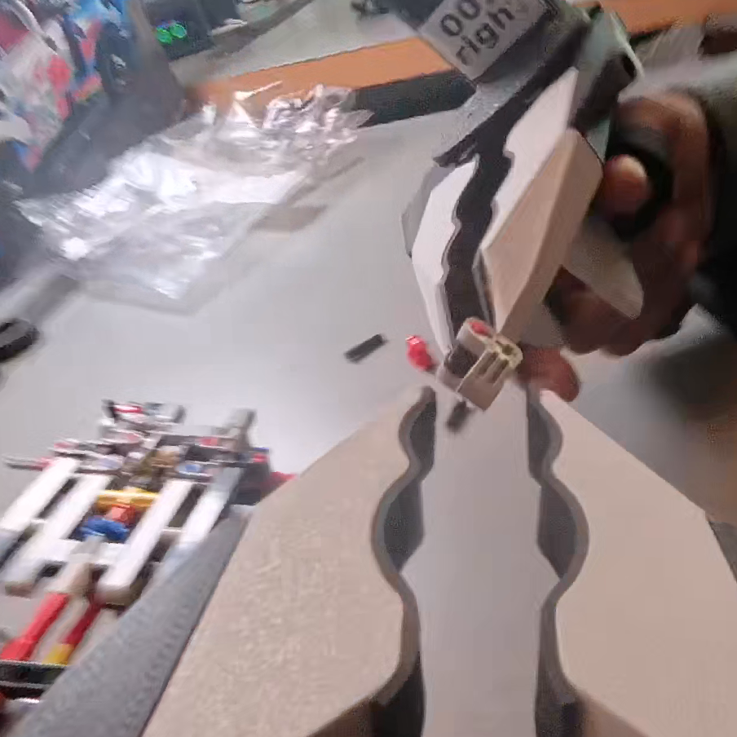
est. distance point x=640, y=487 to the loose black pin at x=364, y=347 (millimetres): 276
nearer item, point x=672, y=102 vs the loose black pin at x=364, y=347: point x=672, y=102
camera depth of point x=24, y=249 (millimetres): 616
depth of point x=88, y=536 (millimetres): 242
